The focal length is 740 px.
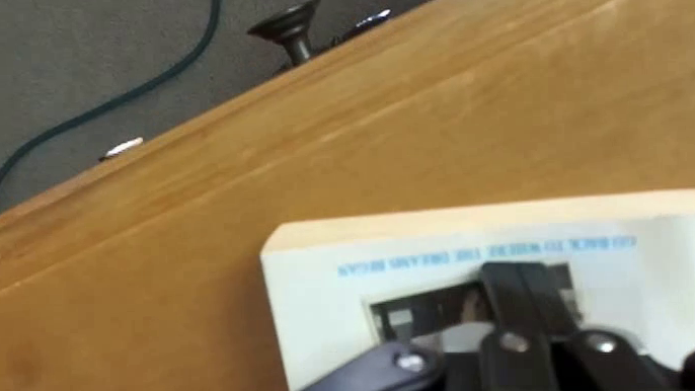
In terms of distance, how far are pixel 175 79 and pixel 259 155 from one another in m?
0.832

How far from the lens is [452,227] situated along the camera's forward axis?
0.172 meters

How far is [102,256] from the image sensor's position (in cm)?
20.7

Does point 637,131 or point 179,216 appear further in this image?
point 179,216

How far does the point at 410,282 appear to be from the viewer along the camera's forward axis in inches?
6.82

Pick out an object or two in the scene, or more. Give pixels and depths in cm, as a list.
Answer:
- white paperback book (665, 272): 16.4 cm

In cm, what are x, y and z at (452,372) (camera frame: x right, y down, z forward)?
(1.8, 3.0, 12.5)

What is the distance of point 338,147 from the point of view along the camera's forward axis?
7.27 inches

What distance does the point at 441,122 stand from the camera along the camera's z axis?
178 millimetres

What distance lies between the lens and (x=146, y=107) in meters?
1.007

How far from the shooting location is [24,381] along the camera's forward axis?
224 mm

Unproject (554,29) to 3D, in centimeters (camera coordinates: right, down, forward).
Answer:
(4.7, -3.7, 16.8)

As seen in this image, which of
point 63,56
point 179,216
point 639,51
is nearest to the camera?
point 639,51

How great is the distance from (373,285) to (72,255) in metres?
0.089

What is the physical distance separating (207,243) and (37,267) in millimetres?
52

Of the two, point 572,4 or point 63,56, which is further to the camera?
point 63,56

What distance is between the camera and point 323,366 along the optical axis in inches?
7.17

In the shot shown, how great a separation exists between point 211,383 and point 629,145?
0.427ft
